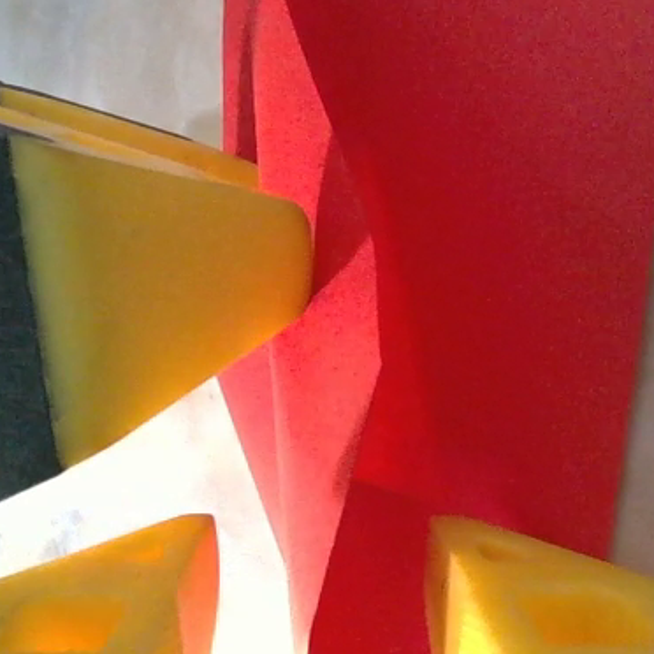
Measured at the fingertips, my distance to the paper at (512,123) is 6.4 centimeters.
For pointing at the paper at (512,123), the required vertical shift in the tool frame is up.
